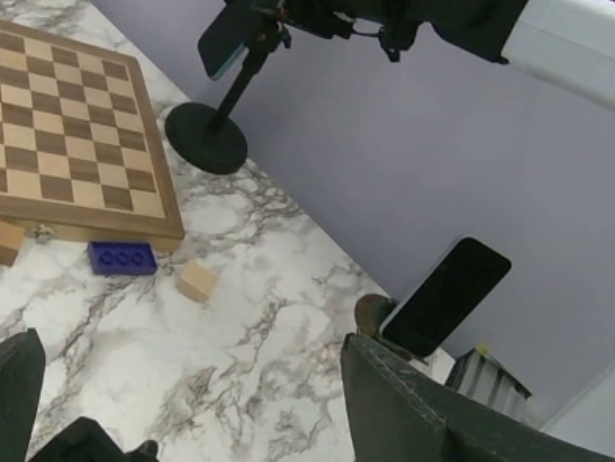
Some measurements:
Query: Does moving the phone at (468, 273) rightward, as the camera sees it, eat into the gap between it and the wood block at (10, 237)?
Result: No.
Query: If you pull the phone toward the centre of the photo, on which side of it are you, left or right?
Result: Left.
Query: If this photo were printed as a transparency, would the stand at (204, 135) appear on the left or right when viewed face-up?
Result: Left.
